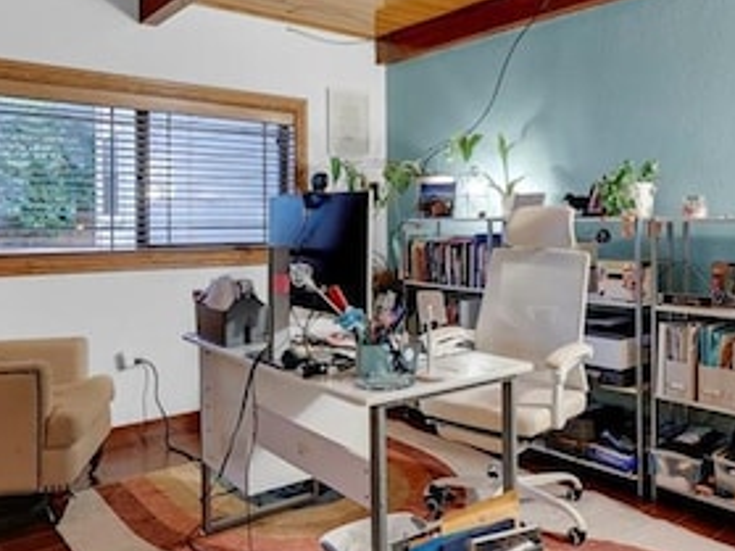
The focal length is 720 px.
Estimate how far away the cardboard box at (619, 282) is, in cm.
316.4
